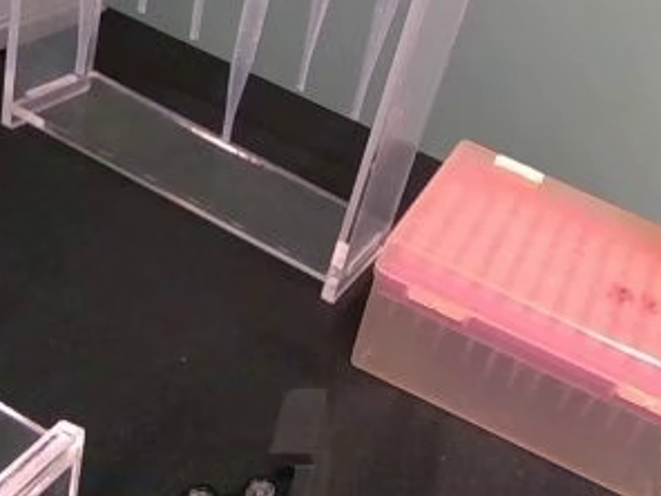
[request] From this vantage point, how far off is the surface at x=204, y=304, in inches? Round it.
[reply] 12 inches
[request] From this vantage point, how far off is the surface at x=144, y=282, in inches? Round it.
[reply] 12 inches
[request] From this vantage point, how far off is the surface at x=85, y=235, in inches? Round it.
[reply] 13 inches
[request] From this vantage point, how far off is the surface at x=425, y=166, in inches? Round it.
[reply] 16 inches
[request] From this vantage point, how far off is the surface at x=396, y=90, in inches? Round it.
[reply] 11 inches
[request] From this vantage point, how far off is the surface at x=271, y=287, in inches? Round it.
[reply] 13 inches
